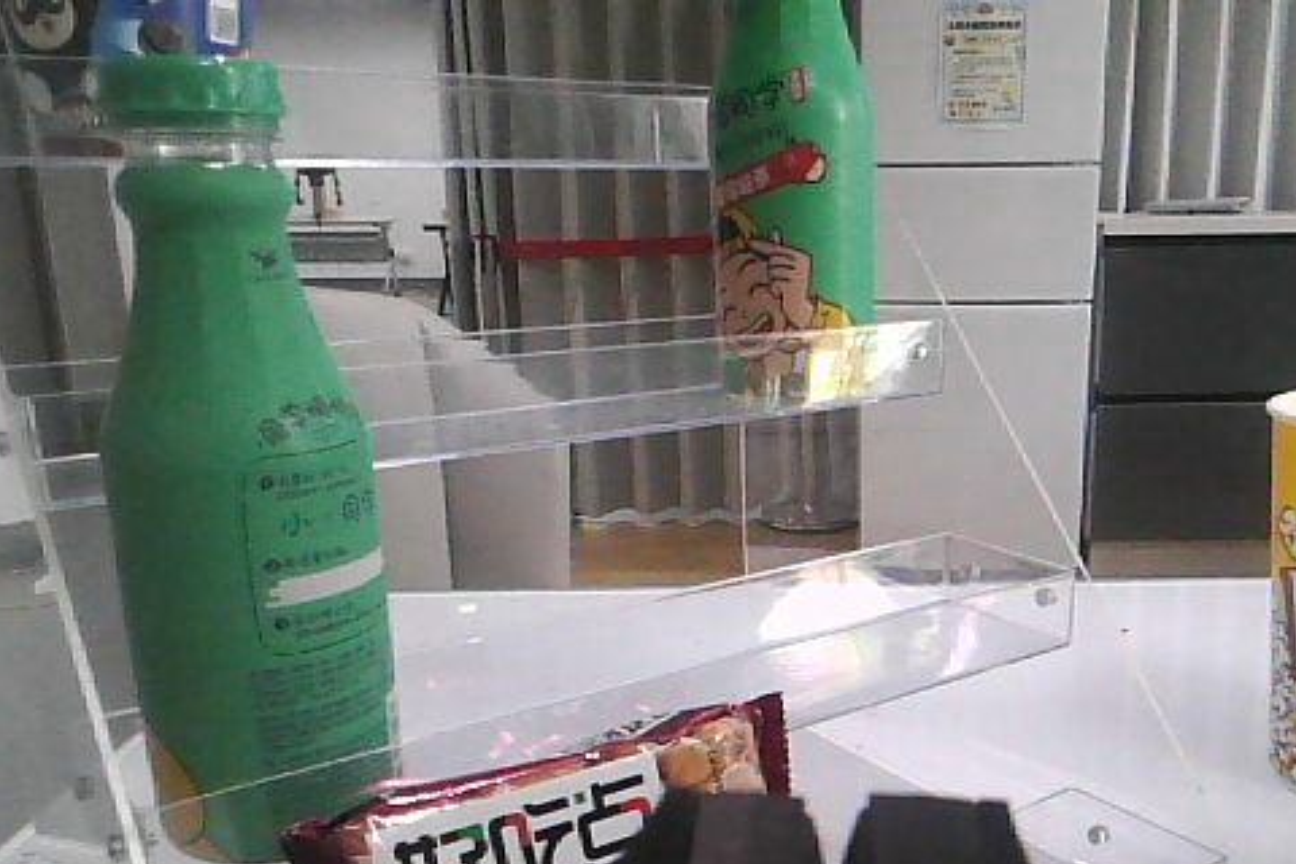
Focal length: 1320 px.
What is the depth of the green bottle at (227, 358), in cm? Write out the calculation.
Real size ≈ 19.6 cm
Edge pixels: (198, 59), (276, 857)
Apparent size = √((276 - 198)² + (857 - 59)²) = 802 px
Depth = focal length × real size / apparent size = 1320 × 19.6 / 802 = 32.3 cm
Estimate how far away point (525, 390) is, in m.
0.436
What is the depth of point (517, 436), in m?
0.438
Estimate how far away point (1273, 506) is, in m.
0.604
